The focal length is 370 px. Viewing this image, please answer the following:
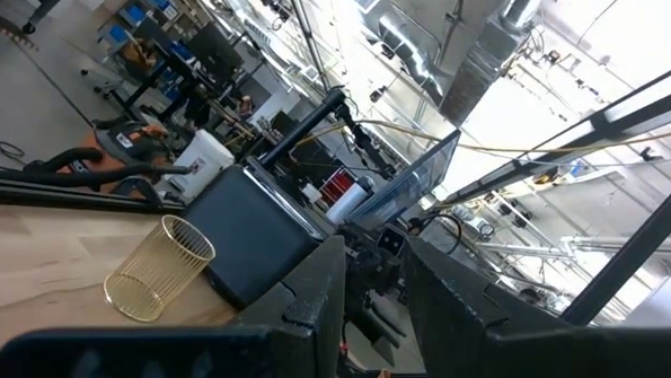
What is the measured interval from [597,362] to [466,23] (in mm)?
3340

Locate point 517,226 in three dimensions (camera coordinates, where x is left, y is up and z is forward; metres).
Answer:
(-2.186, -0.447, 4.344)

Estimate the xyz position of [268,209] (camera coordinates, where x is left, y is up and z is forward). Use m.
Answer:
(0.116, -0.035, 0.641)

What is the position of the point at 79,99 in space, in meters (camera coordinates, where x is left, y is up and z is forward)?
(2.581, 0.899, 3.687)

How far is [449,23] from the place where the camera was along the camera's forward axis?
2962 millimetres

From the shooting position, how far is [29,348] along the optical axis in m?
0.036

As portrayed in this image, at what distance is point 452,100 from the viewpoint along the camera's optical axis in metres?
3.342

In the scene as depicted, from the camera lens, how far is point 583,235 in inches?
149.17

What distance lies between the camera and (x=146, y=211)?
657 mm

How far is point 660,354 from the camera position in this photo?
0.035 m

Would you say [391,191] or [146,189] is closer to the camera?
[146,189]

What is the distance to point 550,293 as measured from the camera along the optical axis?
161.00 inches

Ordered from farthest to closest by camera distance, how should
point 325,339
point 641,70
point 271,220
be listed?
point 641,70 → point 271,220 → point 325,339

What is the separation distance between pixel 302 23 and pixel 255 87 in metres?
1.013

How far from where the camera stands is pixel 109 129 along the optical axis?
225.6 cm

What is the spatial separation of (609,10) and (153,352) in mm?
2704

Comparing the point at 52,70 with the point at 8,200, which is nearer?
the point at 8,200

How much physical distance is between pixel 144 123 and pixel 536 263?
13.934 feet

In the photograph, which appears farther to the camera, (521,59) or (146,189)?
(521,59)

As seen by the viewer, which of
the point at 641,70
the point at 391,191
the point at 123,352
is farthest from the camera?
the point at 641,70

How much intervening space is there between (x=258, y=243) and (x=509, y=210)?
434.8cm

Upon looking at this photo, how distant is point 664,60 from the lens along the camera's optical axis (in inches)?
76.82

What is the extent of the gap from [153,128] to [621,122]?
255.4cm
